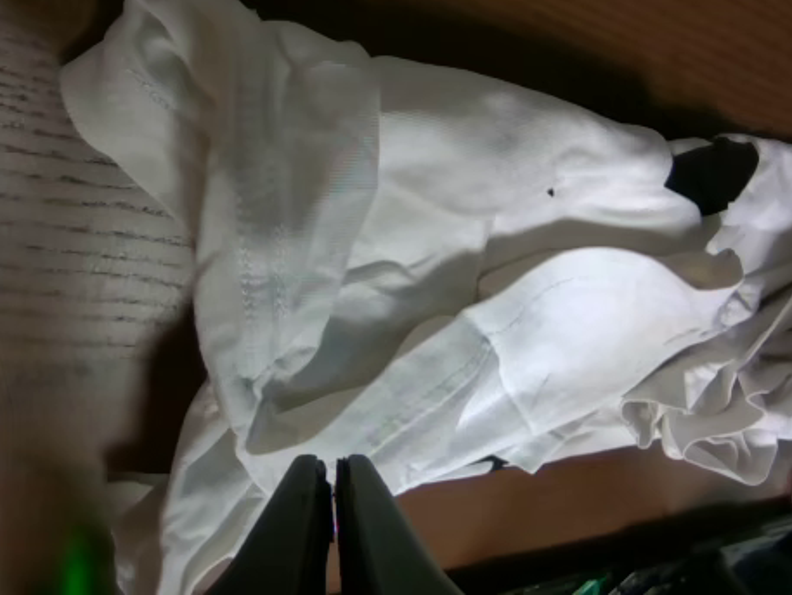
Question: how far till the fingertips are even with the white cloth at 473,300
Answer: Approximately 7.5 cm.

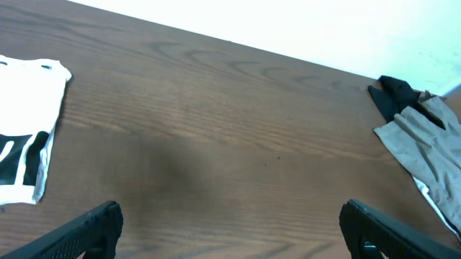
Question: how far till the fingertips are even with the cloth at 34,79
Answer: Approximately 29.4 cm.

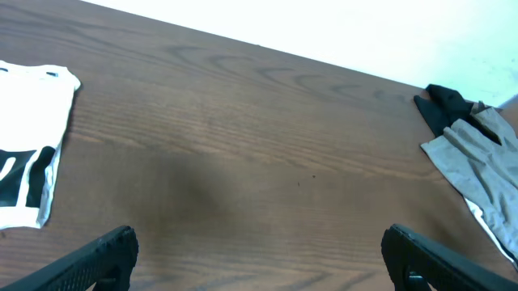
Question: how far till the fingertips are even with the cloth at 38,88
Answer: Approximately 29.3 cm.

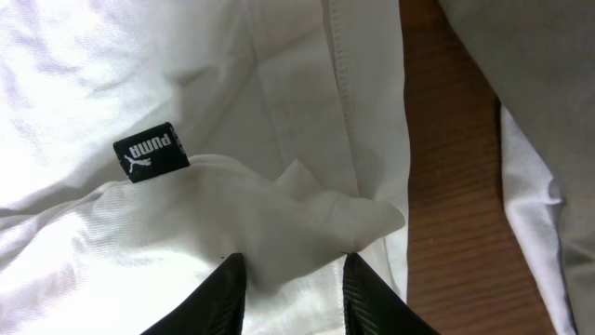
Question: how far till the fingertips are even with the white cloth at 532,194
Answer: Approximately 2.7 cm.

